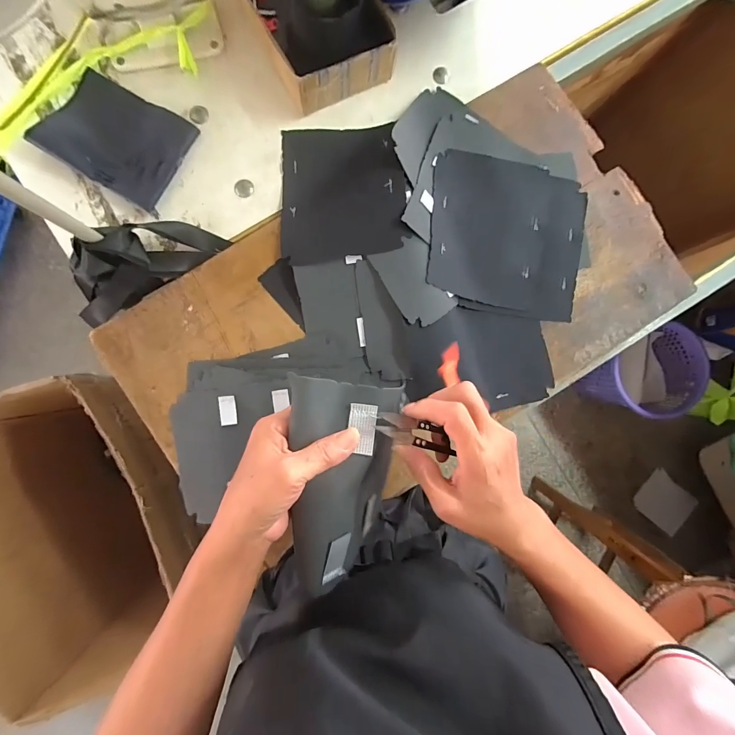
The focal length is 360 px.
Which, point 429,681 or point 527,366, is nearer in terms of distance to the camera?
point 429,681

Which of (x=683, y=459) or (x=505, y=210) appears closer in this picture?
(x=505, y=210)

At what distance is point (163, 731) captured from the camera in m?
0.230

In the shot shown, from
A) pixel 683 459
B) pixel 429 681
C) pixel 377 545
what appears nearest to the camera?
pixel 429 681

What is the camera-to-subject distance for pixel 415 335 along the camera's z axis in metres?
0.445

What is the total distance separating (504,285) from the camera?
0.487 meters

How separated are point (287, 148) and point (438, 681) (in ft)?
1.893

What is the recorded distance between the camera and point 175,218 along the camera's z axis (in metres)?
0.476

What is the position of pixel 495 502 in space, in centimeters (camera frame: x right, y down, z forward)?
(8.5, 9.0, 23.7)

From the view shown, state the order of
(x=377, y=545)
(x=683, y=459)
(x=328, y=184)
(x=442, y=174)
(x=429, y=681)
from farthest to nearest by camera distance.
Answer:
(x=683, y=459)
(x=442, y=174)
(x=328, y=184)
(x=377, y=545)
(x=429, y=681)

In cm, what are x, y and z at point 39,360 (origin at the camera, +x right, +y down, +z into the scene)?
(-128.9, -2.9, 139.7)

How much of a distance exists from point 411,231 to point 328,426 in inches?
11.57

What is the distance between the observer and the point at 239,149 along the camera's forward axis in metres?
0.486

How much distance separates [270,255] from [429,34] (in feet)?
1.316

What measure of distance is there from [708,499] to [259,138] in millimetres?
1620

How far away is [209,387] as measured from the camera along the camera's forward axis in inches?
17.91

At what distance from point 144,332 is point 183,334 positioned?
5.1cm

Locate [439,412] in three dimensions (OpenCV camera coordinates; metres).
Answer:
(0.048, 0.030, 0.239)

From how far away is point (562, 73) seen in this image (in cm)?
52.8

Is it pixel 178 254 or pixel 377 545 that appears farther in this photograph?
pixel 178 254

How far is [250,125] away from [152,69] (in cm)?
14.8

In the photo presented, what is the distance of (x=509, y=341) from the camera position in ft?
1.601

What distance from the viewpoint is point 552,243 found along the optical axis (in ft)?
1.620
